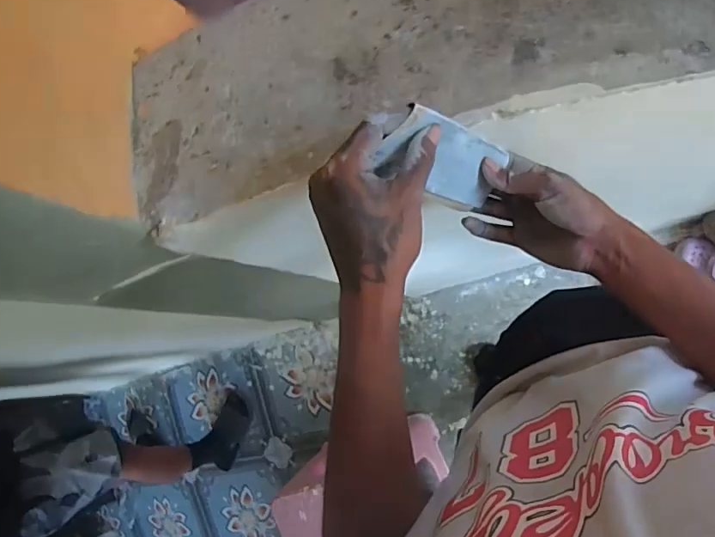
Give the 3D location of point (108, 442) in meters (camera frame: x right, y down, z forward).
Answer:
(-0.734, 0.454, 1.321)

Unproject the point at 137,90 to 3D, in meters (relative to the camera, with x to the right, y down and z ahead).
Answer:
(-0.262, -0.199, 0.544)

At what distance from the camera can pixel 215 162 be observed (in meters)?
0.485

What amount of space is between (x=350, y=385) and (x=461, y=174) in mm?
199

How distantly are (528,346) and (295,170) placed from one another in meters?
0.270

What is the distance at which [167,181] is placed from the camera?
1.681 ft

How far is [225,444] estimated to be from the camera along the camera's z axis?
1.762 m

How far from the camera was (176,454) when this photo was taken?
1824mm

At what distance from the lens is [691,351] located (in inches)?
14.25

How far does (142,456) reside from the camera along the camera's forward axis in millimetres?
1910

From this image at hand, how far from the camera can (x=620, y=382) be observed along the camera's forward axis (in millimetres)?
347

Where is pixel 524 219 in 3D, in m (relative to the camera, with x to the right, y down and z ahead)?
(0.148, -0.045, 0.458)

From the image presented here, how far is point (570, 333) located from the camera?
1.500 feet

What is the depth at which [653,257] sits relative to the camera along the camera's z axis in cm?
37.9
